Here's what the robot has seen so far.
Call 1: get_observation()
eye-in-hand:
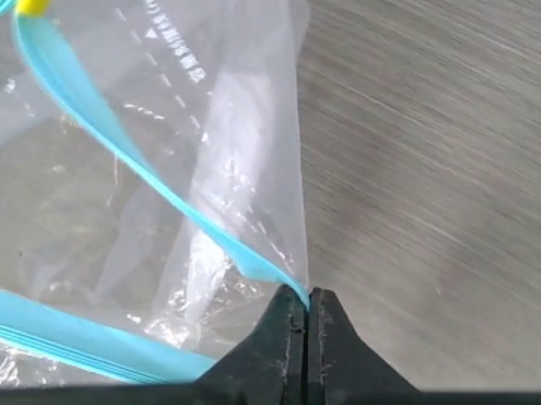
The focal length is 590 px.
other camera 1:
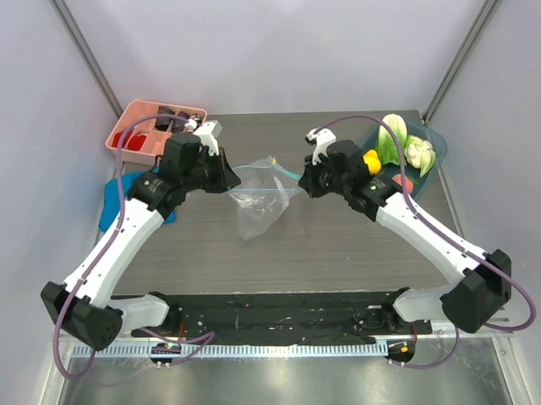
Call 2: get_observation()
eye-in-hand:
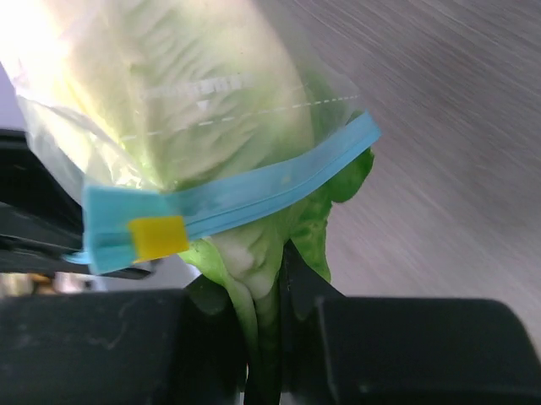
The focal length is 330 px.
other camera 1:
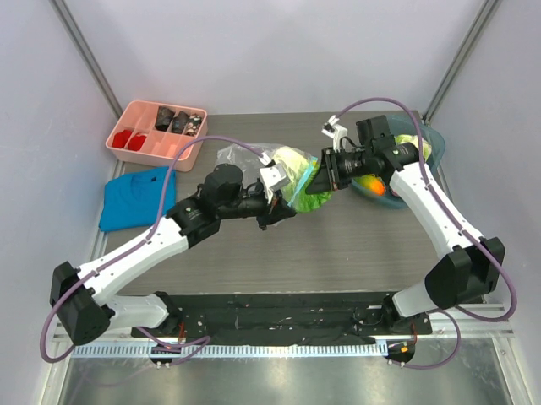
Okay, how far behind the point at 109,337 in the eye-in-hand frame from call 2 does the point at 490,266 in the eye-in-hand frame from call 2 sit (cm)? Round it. About 26 centimeters.
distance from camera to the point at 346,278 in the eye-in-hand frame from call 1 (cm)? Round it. About 36 centimeters.
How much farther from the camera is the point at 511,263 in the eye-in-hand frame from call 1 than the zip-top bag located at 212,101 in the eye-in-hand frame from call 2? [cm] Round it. 24 centimeters.
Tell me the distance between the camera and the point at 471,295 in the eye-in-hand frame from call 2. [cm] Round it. About 31 centimeters.
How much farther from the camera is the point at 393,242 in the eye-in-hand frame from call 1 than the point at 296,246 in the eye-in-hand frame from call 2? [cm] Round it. 23 centimeters.
